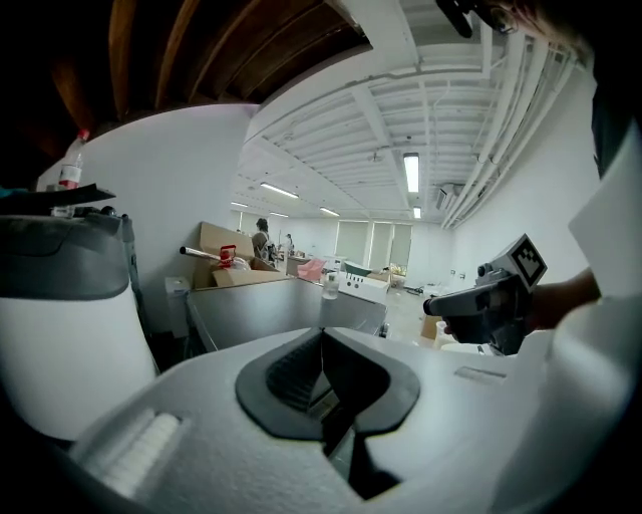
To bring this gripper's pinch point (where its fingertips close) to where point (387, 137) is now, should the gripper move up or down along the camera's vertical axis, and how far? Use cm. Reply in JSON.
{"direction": "up", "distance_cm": 152.7}

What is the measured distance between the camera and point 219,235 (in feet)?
4.166

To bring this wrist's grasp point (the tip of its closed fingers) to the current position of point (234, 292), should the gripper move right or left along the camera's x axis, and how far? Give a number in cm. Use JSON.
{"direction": "left", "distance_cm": 33.3}

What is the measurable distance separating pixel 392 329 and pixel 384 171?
2.999 metres

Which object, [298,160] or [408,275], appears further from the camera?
[408,275]

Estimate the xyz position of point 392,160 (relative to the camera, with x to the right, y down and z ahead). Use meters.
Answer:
(1.066, -1.382, 1.900)

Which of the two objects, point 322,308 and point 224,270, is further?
point 224,270

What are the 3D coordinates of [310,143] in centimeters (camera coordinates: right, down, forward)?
(-15.8, -179.9, 213.6)

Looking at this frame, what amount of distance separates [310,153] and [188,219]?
2.266 meters

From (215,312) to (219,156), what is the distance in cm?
152.1

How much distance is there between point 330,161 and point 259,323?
3.012 m

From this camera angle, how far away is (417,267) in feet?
13.987

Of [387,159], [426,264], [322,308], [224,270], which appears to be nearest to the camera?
[322,308]

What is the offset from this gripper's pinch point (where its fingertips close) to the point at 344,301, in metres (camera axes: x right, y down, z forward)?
(0.094, 0.147, 0.504)

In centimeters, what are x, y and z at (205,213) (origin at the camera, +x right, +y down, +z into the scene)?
(-107.7, -38.0, 119.7)

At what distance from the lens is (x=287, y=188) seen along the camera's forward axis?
167.88 inches

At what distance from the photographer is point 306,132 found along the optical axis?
1.852m

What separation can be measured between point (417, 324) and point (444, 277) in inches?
89.91

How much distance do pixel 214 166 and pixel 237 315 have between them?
4.857 ft

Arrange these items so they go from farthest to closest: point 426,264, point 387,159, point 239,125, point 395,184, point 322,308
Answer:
1. point 426,264
2. point 395,184
3. point 387,159
4. point 239,125
5. point 322,308

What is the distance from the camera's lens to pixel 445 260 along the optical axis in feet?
12.567

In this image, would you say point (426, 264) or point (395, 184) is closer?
point (395, 184)

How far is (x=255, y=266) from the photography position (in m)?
1.483

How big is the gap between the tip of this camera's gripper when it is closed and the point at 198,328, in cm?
35.5

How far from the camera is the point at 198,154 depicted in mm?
979

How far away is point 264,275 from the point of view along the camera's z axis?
3.107 feet

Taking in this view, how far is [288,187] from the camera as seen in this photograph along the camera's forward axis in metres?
4.223
